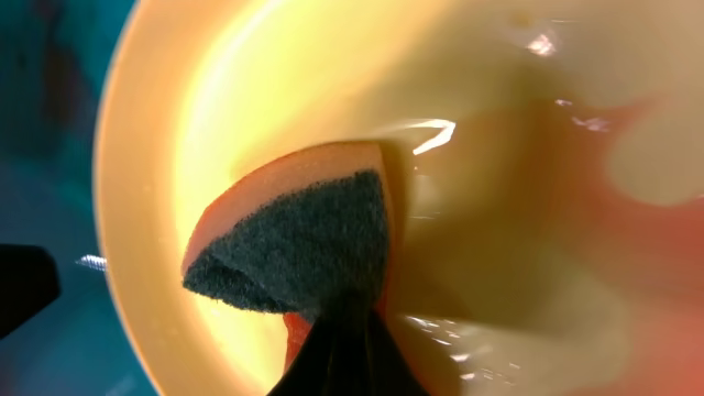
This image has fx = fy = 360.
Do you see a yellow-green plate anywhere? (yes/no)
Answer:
yes
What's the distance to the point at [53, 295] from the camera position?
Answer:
approximately 4.4 in
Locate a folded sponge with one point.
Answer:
[297, 248]
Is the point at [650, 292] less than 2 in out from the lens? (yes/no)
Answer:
no
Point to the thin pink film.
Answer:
can't see any thin pink film
